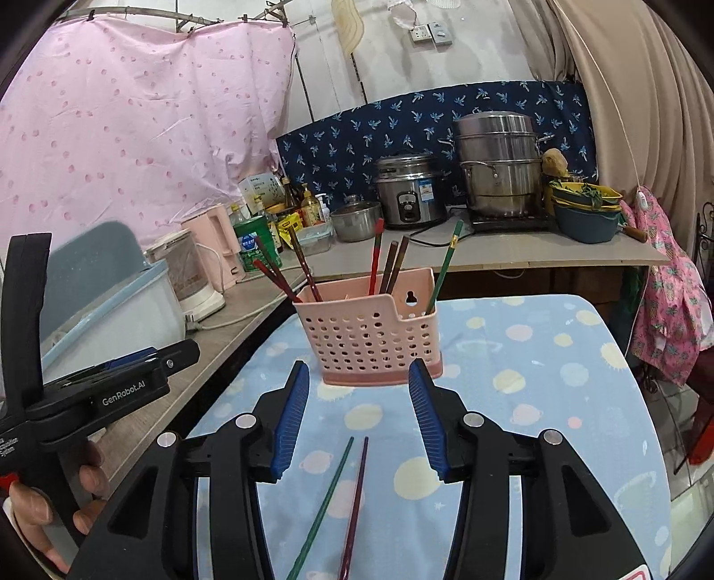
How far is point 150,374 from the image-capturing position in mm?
105

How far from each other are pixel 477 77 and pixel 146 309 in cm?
139.4

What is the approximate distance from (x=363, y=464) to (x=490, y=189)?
2.465 feet

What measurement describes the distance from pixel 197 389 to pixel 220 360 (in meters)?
0.07

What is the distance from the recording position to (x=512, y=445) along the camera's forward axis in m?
0.07

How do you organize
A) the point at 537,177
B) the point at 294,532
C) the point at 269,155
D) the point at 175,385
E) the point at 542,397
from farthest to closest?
the point at 269,155 > the point at 537,177 > the point at 175,385 > the point at 542,397 > the point at 294,532

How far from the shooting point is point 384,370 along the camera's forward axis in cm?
37.9

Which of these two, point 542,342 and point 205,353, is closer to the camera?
point 542,342

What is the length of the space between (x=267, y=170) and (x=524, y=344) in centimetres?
127.3

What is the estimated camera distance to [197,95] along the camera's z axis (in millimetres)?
707

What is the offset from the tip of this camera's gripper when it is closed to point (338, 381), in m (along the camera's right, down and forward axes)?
(-0.033, 0.088, 0.282)

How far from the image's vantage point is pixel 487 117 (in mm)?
578

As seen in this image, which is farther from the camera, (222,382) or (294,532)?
(222,382)

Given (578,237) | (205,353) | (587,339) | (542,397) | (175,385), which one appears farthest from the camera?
(578,237)

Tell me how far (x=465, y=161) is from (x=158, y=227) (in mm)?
939

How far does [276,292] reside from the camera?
638mm

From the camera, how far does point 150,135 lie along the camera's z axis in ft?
1.80

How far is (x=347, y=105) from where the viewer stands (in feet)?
3.50

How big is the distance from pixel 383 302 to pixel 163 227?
0.74 m

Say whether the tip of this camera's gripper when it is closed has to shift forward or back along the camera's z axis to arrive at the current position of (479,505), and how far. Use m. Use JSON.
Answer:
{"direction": "back", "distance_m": 0.084}

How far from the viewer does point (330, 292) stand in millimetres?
403

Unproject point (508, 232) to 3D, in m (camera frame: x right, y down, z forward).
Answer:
(0.452, -0.203, 0.734)

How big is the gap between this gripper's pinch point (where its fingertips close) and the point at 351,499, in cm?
20.8

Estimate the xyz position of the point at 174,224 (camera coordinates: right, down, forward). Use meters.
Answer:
(-0.582, -0.237, 0.710)

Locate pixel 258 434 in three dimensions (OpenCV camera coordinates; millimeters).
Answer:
(-30, 41, 73)

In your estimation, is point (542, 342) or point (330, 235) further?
point (330, 235)

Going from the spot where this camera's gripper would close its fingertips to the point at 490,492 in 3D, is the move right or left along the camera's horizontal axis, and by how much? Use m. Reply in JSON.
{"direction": "right", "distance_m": 0.030}
